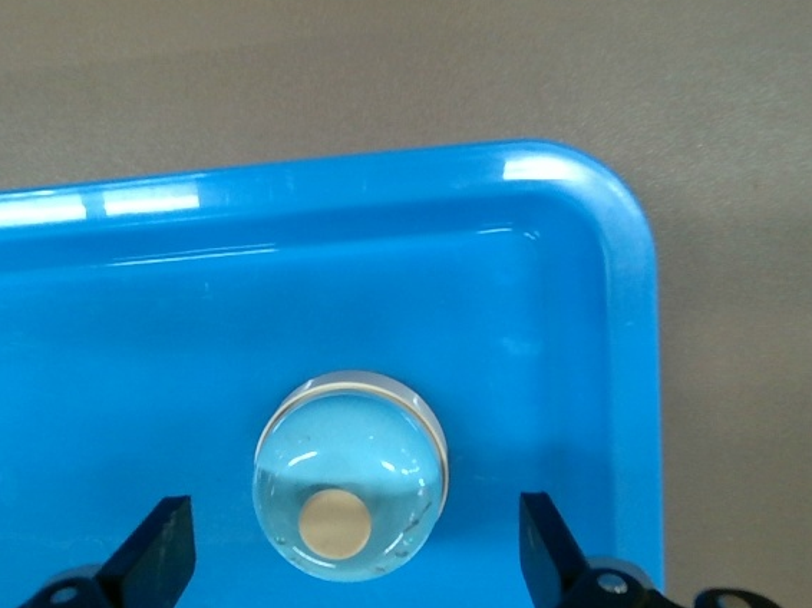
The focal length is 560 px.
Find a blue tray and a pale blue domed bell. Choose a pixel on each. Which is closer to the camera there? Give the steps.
Blue tray: pixel (102, 327), depth ≈ 19.2 cm
Pale blue domed bell: pixel (349, 478), depth ≈ 15.5 cm
Depths: 15.5 < 19.2
Closer to the camera: pale blue domed bell
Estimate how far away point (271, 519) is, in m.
0.162
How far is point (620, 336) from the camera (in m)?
0.152
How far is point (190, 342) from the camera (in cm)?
19.1
